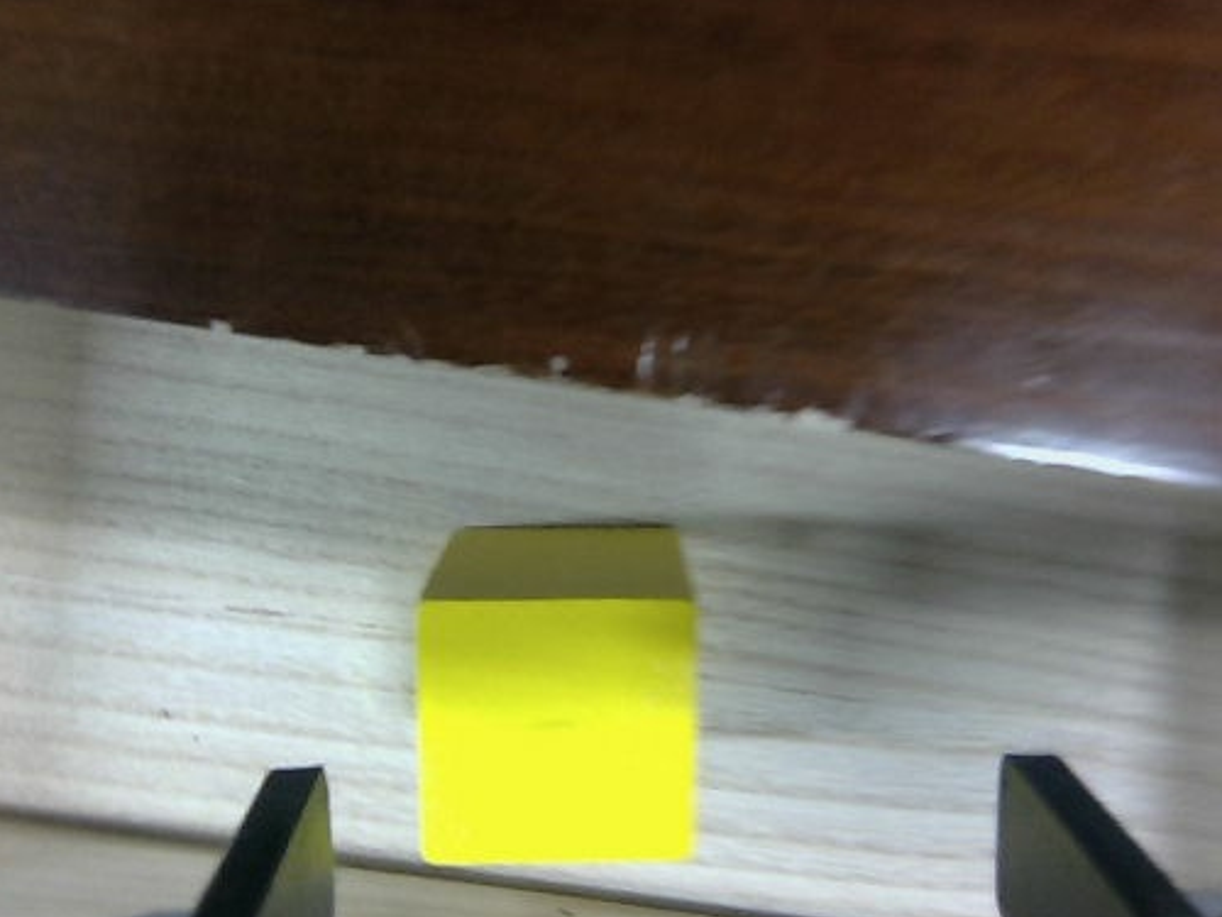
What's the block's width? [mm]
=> 49 millimeters
